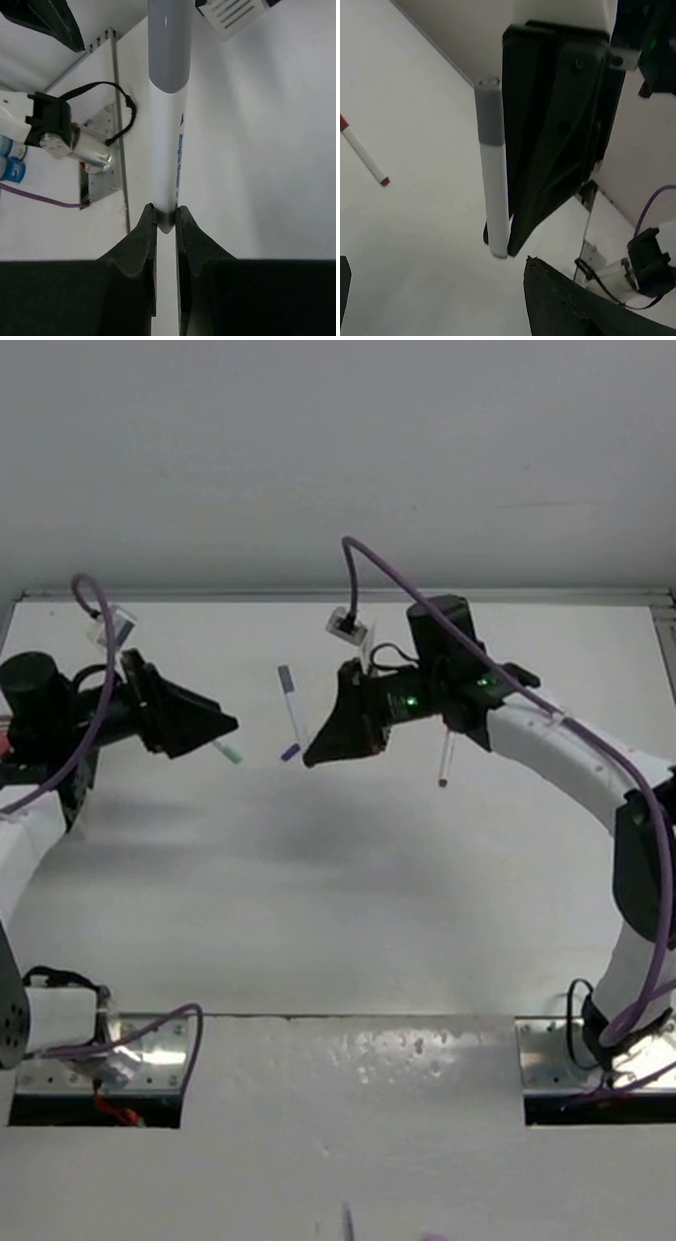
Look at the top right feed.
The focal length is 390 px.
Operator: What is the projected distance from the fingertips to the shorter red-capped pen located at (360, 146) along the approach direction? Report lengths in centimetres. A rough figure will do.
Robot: about 32 cm
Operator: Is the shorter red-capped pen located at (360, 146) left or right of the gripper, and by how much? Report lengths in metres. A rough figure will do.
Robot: left 0.11 m
